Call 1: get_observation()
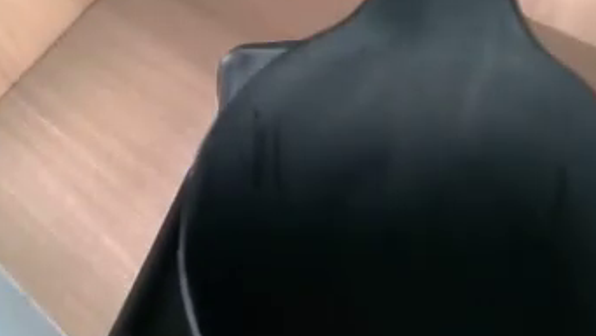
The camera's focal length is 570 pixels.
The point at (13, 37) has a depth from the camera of 0.570 m.
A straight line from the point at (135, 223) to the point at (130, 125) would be 0.104 m long.
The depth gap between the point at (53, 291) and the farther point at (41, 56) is 0.119 m.
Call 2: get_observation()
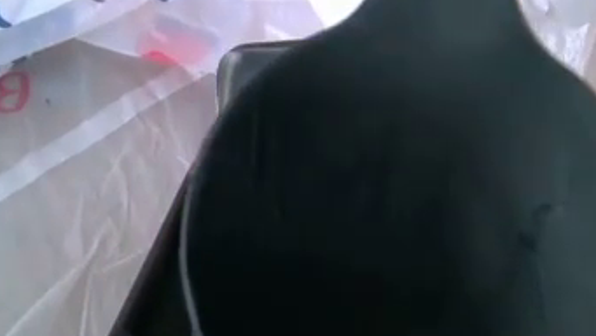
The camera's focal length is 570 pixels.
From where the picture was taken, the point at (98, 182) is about 0.199 m away.
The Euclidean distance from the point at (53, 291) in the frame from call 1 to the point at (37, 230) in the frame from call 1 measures 0.065 m.
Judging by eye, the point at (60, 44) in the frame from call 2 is 0.209 m from the camera.
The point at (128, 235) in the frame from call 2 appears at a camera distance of 0.193 m.
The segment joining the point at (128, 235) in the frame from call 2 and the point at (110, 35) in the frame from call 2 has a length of 0.070 m.
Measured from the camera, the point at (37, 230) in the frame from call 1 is 0.518 m away.
